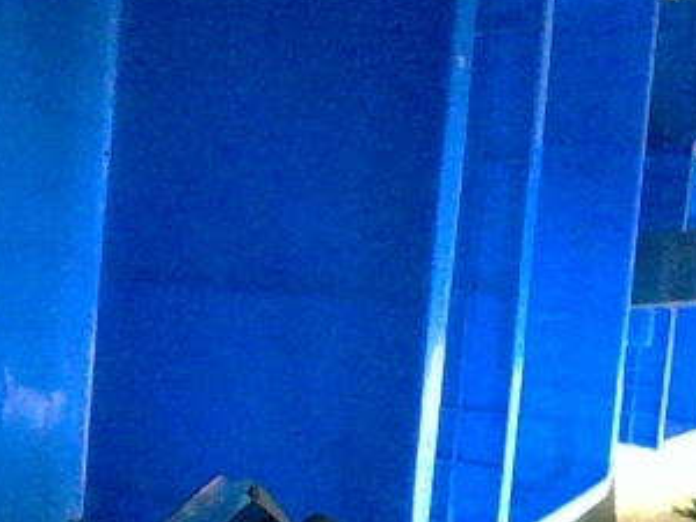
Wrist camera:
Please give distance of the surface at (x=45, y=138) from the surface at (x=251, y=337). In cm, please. 12.4 cm
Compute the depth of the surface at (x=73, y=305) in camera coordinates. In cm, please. 40.3 cm
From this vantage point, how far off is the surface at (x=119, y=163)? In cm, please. 42.0 cm
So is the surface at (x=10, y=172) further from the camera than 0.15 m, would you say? Yes
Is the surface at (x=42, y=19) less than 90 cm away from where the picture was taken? Yes
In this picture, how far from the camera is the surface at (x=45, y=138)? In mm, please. 392 mm
